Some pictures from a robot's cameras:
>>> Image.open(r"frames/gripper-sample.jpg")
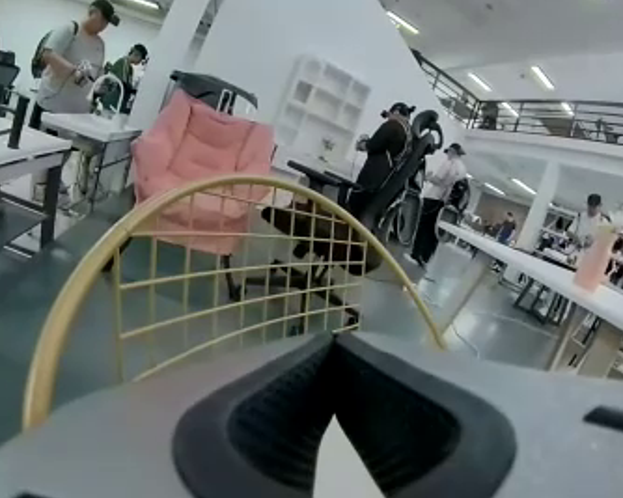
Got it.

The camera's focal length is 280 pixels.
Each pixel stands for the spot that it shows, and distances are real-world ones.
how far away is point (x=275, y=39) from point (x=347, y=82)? 1.07 m.
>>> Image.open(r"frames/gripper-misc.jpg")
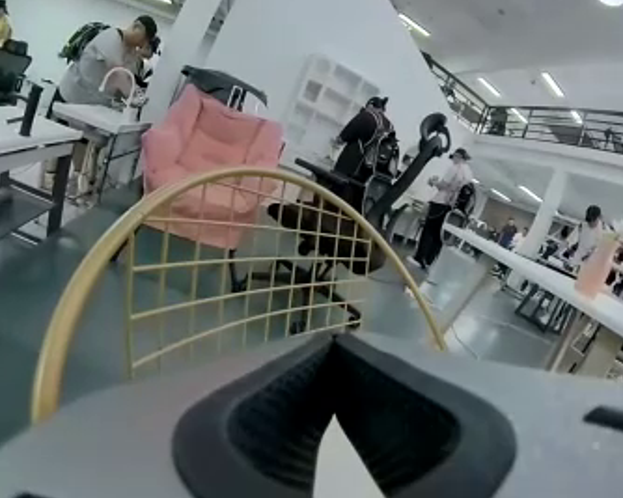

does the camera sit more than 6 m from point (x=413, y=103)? No.
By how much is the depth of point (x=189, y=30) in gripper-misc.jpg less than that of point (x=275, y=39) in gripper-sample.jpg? 0.90 m.
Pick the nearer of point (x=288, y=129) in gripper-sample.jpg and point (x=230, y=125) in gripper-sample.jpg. Point (x=230, y=125) in gripper-sample.jpg.
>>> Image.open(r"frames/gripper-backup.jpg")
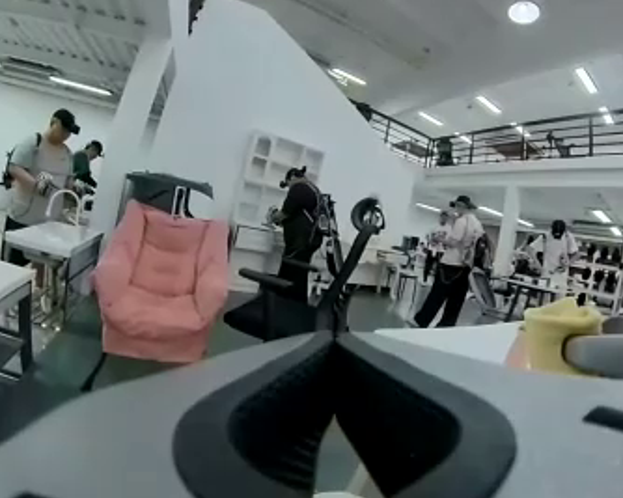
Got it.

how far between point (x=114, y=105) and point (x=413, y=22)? 6.86 m.
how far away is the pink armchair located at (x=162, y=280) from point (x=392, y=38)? 7.71 m.
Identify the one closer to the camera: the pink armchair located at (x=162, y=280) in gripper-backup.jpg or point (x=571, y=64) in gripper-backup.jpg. The pink armchair located at (x=162, y=280) in gripper-backup.jpg.
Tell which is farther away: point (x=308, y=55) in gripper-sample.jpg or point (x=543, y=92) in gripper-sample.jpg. Point (x=543, y=92) in gripper-sample.jpg.
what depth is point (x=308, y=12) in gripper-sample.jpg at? 2.69 m.
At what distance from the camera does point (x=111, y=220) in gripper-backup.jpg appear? 2.16 m.
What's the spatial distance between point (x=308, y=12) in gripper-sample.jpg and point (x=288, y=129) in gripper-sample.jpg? 1.55 m.
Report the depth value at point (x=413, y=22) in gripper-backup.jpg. 5.08 m.
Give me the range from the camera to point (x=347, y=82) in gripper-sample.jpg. 3.15 m.
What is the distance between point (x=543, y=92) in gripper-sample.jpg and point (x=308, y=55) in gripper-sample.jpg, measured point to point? 7.36 m.
